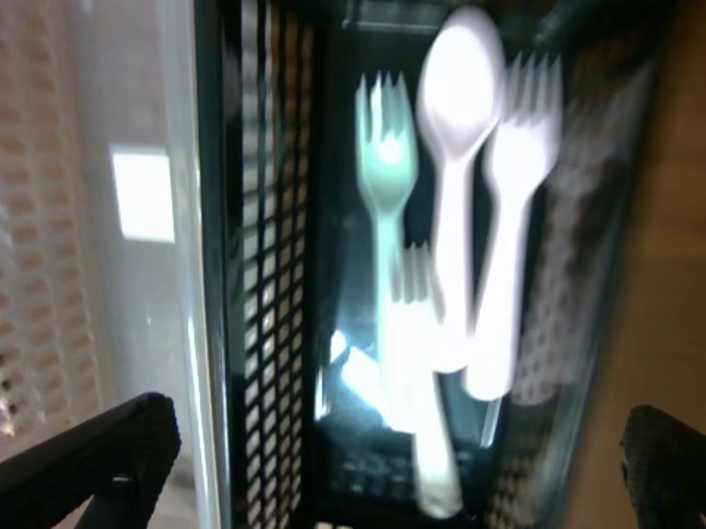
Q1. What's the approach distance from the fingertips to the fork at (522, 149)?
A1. 12.5 centimetres

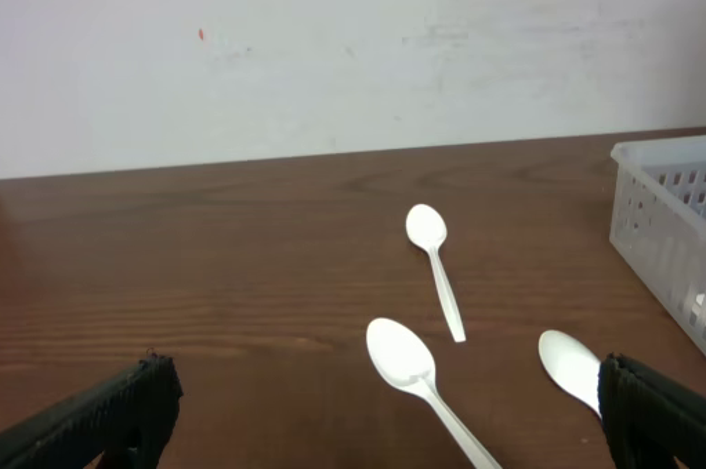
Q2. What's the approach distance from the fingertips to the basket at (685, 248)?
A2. 18.6 centimetres

